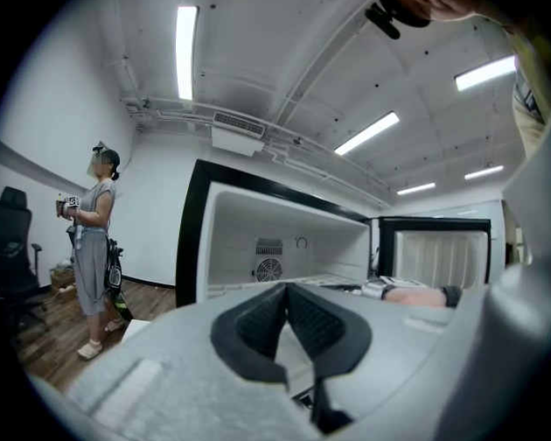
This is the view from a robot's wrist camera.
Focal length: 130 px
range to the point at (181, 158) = 2.13 m
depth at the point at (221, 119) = 1.70 m
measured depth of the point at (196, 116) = 1.74 m
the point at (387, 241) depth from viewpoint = 0.27 m
